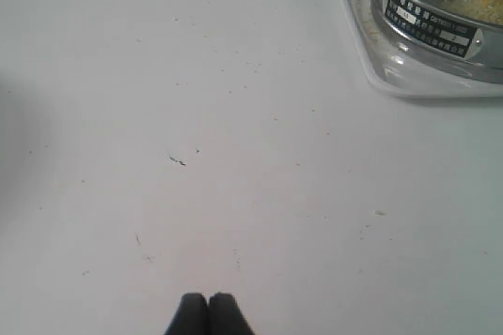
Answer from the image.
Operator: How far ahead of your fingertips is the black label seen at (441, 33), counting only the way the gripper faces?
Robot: About 270 mm along the axis.
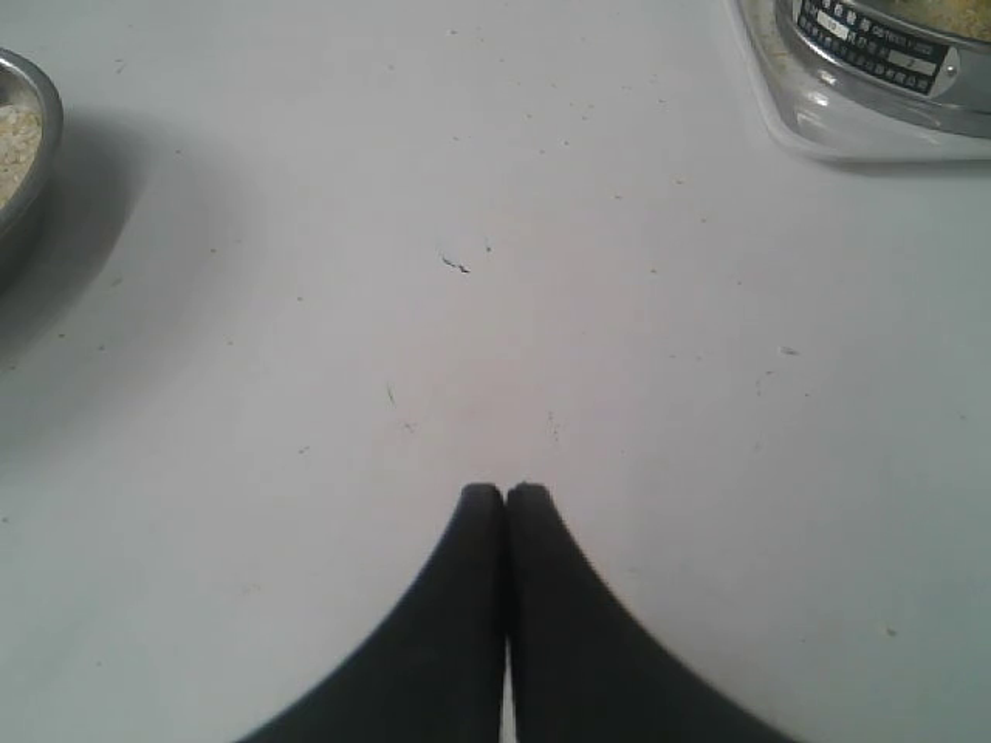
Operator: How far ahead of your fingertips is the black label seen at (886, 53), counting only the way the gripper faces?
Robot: About 272 mm along the axis.
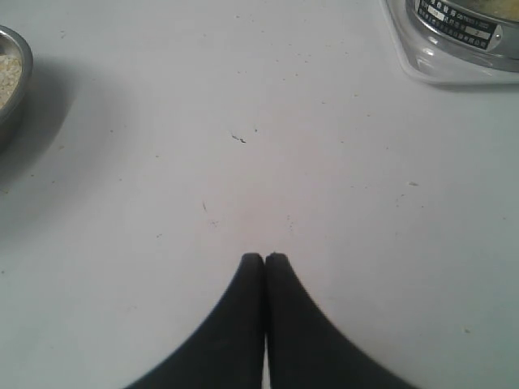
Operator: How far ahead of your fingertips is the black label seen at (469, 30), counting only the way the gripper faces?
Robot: About 268 mm along the axis.
